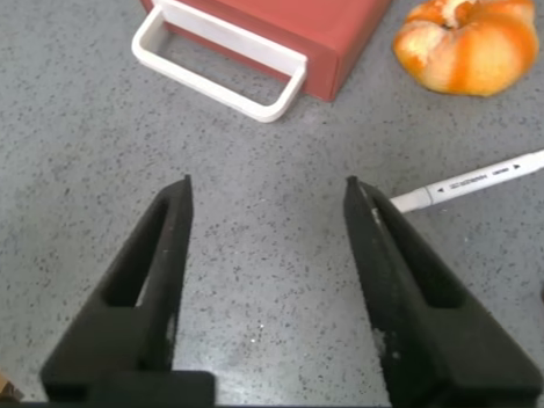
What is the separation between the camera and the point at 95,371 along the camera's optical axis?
0.067m

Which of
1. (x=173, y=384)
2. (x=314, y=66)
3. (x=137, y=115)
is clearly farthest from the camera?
(x=137, y=115)

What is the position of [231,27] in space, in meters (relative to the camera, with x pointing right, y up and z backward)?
(-0.033, 0.141, -0.298)

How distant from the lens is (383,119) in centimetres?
33.6

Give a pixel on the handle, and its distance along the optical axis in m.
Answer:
(218, 58), 0.357 m

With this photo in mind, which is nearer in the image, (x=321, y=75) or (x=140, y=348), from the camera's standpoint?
(x=140, y=348)

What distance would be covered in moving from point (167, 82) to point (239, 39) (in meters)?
0.090

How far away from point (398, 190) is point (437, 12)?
0.163 meters

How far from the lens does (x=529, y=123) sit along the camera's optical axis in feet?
1.081

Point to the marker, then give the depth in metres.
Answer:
(480, 177), 0.305 metres

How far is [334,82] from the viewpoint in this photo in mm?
305

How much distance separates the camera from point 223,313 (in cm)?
30.2

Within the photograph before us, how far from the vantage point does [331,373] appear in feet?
0.948

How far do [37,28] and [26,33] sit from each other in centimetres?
1.4

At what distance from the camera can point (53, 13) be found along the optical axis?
1.251 feet

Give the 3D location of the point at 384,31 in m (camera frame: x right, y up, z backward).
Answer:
(0.103, 0.158, -0.356)

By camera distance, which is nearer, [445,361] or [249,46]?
[445,361]

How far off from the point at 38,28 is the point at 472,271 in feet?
1.551

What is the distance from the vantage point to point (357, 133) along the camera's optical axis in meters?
0.334
